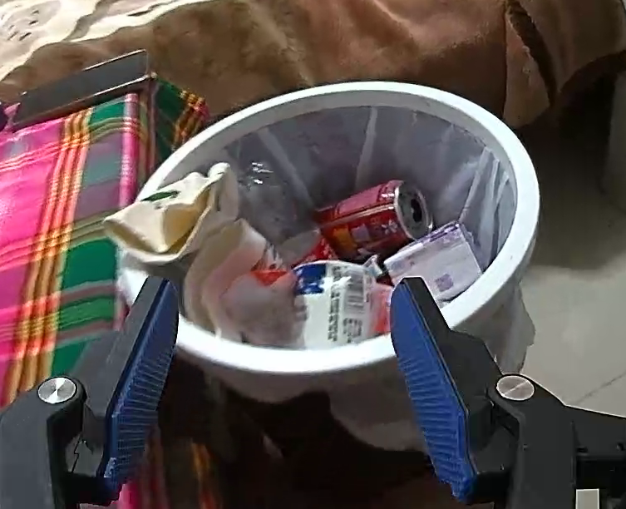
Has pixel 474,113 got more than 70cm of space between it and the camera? no
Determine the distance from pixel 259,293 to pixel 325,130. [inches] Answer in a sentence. The distance from pixel 259,293 to pixel 325,130 is 6.3in.
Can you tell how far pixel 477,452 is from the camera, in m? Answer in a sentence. The depth of pixel 477,452 is 0.075m.
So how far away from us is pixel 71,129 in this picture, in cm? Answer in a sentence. Along the camera's viewing axis, pixel 71,129 is 41.8cm out.
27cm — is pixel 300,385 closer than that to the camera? yes
